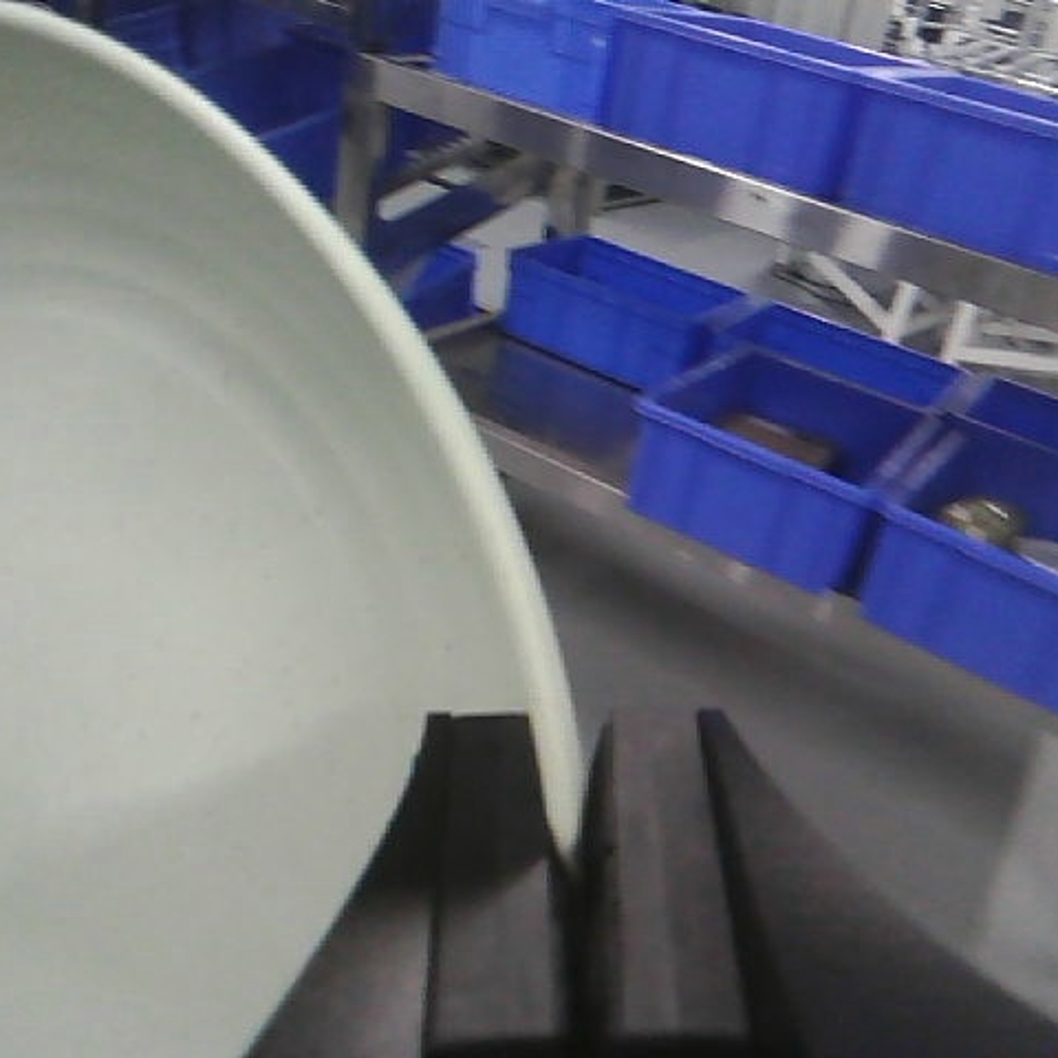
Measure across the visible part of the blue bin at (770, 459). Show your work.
Real span ~ 36.9 cm
Edges: (641, 403), (873, 505)
Apparent span = sqrt((873 - 641)**2 + (505 - 403)**2) = 253 px
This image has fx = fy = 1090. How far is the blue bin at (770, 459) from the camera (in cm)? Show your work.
Distance = focal length * real span / apparent span = 1090 * 36.9 / 253 = 159.0 cm
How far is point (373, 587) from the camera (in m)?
0.146
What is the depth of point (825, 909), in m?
0.076
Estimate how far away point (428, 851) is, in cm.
8.9
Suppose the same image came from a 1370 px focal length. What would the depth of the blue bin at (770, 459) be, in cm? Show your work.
Distance = focal length * real span / apparent span = 1370 * 36.9 / 253 = 199.8 cm
